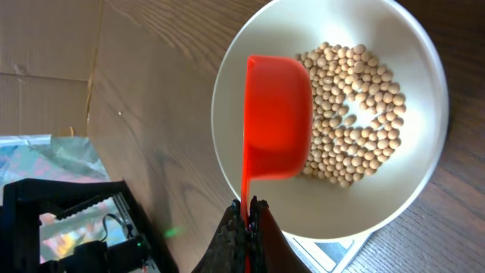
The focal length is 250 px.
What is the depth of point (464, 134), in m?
0.182
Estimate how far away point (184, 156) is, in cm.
44.7
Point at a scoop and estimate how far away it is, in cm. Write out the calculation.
Location: (278, 99)
Endpoints: (243, 140), (309, 143)
Apparent size = √((309 − 243)² + (143 − 140)²) = 66 px
Real size ≈ 2.7 cm
Depth = focal length × real size ÷ apparent size = 250 × 2.7 ÷ 66 = 10.2 cm
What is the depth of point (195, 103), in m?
0.414
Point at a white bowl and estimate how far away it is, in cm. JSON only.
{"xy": [323, 212], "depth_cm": 19.0}
